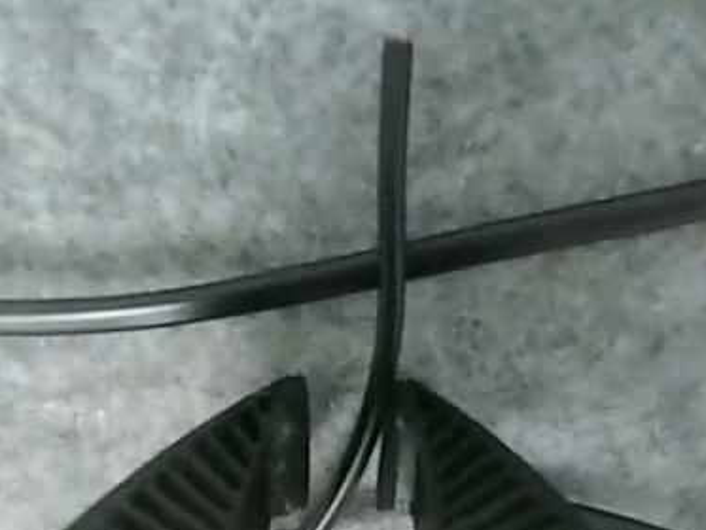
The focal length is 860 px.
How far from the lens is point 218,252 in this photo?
14.1 cm

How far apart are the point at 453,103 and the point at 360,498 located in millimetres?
67

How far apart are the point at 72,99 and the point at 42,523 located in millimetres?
75

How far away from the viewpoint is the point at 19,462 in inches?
6.01

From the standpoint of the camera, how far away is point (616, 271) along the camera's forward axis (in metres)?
0.136

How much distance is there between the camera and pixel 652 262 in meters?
0.136

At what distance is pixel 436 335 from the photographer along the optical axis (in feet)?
0.464

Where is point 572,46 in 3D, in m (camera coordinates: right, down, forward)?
(0.033, -0.033, 0.129)

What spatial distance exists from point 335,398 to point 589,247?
4.8 centimetres

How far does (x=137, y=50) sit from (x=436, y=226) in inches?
2.15

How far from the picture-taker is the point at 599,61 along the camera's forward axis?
13.0 centimetres

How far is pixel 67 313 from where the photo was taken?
5.17 inches

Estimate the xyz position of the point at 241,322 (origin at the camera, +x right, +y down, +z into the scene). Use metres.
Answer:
(-0.019, 0.010, 0.143)

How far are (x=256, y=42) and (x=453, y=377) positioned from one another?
0.206 ft

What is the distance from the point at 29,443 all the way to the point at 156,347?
0.099 feet

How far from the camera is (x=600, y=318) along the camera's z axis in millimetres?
138

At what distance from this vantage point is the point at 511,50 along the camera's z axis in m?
0.130

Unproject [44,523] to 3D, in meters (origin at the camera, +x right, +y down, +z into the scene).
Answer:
(-0.055, 0.046, 0.154)
